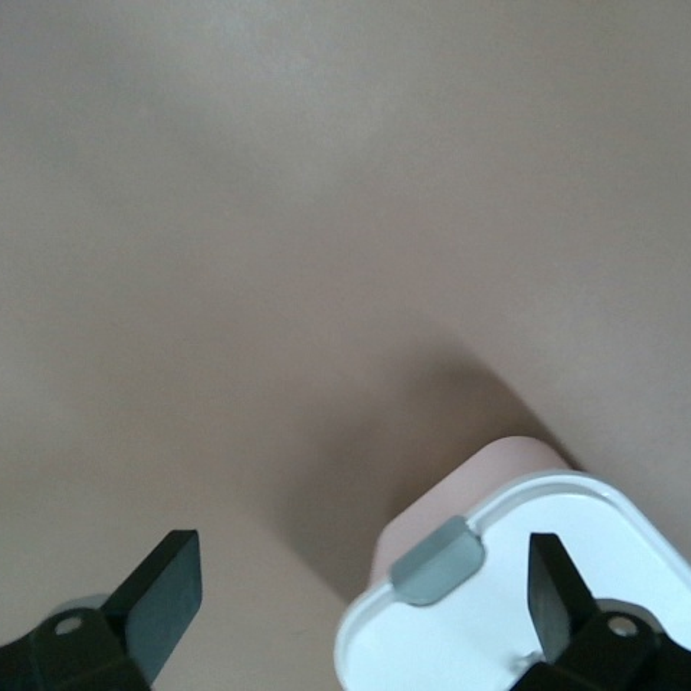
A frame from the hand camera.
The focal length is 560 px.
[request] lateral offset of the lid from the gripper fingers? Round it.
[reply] For the lid: 6 cm right.
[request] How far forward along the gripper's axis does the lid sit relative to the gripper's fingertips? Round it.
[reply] Around 20 cm forward.
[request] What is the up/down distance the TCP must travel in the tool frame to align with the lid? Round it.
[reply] Offset is 15 cm down.
